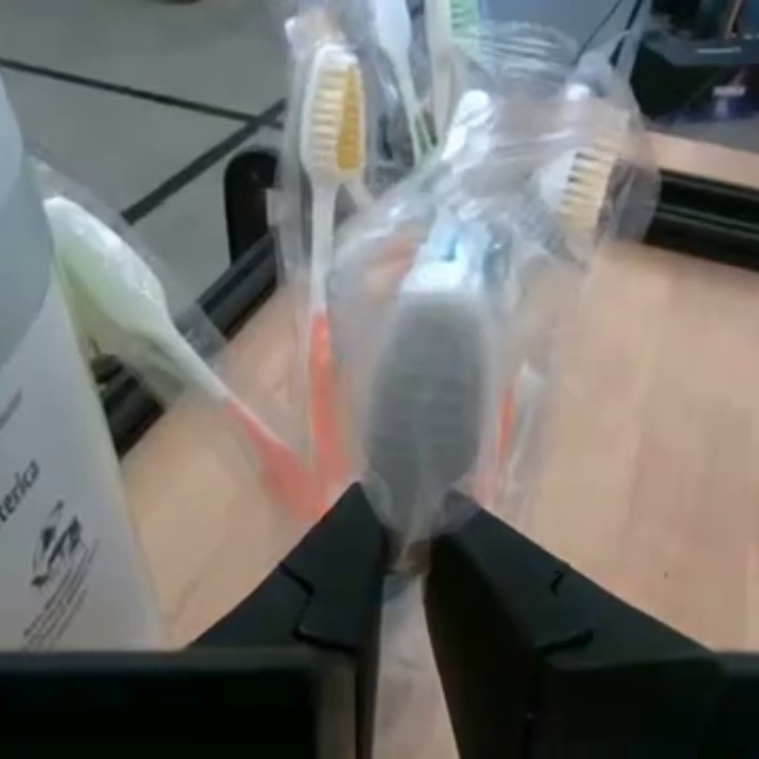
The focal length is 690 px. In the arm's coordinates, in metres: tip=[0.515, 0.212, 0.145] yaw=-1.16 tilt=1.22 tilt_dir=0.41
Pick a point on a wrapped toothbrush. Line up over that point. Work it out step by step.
Wrapped toothbrush: pixel (414, 401)
Where the gripper would land: below the image
Offset right in the image ≈ 0.000 m
Offset up in the image ≈ -0.011 m (measured parallel to the ground, though from here the point appears above the landing spot)
Image right, in the arm's axes = (cos(yaw), sin(yaw)) = (cos(-1.16), sin(-1.16)) = (0.399, -0.917)
Image up, in the arm's axes = (-sin(yaw), cos(yaw)) = (0.917, 0.399)
Move = offset right × image right + offset up × image up = 0.000 × (0.399, -0.917) + (-0.011) × (0.917, 0.399) = (-0.010, -0.004) m
Target = tip + move = (0.515, 0.212) + (-0.010, -0.004) = (0.505, 0.208) m
Distance to move = √((-0.010)² + (-0.004)²) = 0.011 m
Lined up to begin with (within 0.02 m)? 0.011 < 0.02, so yes
